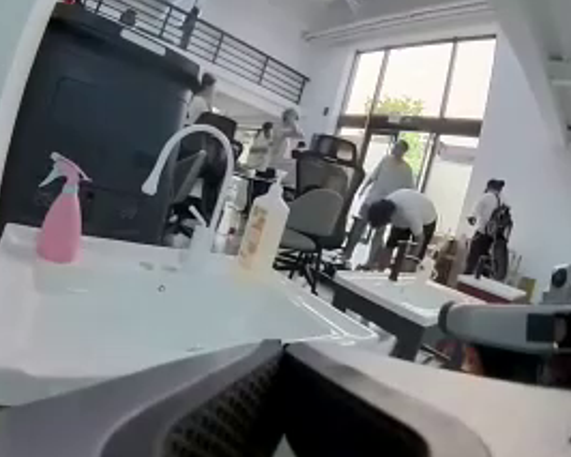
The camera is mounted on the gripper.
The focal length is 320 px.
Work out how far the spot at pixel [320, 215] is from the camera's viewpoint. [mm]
Roughly 2189 mm.

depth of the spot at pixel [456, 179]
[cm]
Roughly 498.0 cm.

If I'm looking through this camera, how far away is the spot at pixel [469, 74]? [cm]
Roughly 471.7 cm.

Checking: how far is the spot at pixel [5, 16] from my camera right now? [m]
Roughly 0.329 m.

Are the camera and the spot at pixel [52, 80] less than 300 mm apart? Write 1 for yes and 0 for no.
0

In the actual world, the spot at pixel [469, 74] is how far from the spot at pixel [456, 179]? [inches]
Roughly 72.8 in.

